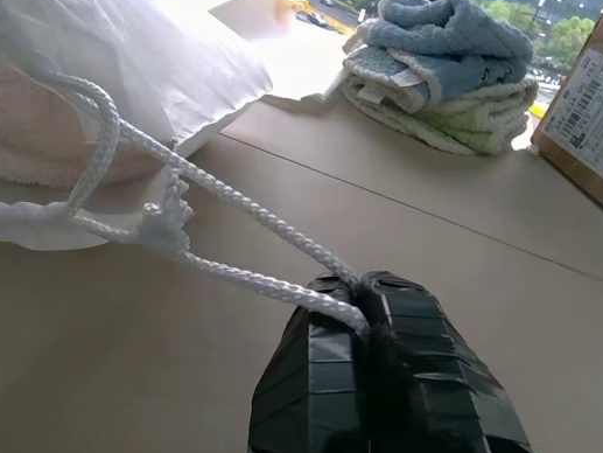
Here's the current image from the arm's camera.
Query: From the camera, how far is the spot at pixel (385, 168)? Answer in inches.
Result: 12.0 inches, roughly.
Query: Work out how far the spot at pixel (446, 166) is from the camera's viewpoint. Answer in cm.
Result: 33.2 centimetres from the camera.
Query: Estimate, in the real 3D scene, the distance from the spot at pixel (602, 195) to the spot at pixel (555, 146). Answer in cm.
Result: It comes to 6.1 centimetres.
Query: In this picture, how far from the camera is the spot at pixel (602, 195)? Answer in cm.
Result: 32.9 centimetres or so.
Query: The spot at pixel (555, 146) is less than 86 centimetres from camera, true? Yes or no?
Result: Yes.
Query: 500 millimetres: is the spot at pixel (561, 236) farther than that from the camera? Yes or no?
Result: No.
